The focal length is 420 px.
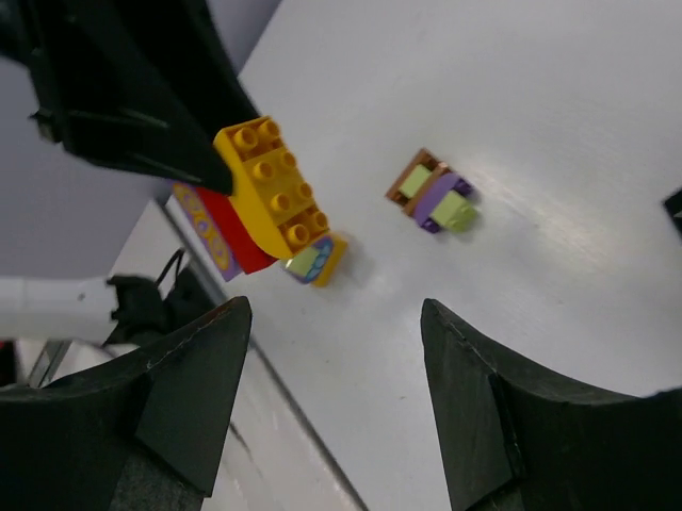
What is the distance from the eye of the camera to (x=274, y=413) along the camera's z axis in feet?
1.685

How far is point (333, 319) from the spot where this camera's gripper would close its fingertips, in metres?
0.345

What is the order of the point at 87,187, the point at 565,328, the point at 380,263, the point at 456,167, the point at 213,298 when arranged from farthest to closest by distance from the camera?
1. the point at 87,187
2. the point at 213,298
3. the point at 380,263
4. the point at 456,167
5. the point at 565,328

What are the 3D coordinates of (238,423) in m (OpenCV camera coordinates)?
(-0.147, 0.224, 0.551)

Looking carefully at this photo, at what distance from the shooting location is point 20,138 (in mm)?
607

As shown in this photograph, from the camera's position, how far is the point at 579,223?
35.1 centimetres

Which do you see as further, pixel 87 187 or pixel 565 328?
pixel 87 187

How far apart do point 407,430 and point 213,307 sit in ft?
1.069

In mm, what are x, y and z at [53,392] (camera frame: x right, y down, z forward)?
(-46, 22, 65)

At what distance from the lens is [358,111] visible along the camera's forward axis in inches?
20.46

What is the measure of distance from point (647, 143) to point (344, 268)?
31.0 cm

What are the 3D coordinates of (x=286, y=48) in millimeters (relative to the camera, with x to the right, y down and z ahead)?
(-96, -310, 630)

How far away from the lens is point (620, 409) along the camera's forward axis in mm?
43

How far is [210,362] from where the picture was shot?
0.110 meters

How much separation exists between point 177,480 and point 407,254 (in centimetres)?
37.1

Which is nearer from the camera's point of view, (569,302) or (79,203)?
(569,302)

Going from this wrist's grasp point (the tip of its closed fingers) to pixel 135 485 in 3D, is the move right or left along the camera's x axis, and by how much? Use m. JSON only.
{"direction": "left", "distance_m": 0.033}

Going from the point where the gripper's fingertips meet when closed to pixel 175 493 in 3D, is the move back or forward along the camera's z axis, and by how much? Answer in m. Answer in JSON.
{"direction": "back", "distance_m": 0.060}

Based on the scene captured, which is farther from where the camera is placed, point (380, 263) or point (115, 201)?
point (115, 201)

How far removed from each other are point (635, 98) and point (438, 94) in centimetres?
18.5

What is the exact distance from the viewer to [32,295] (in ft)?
1.449

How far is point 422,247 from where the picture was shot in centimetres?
43.5

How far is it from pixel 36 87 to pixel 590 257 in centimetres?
37.8

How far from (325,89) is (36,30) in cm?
42.8

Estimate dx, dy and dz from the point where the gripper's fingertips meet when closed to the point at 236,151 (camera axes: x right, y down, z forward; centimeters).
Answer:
(-4.4, -6.3, 3.4)

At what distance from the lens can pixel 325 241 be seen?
466mm

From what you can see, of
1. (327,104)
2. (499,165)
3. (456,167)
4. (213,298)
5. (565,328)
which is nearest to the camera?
(565,328)
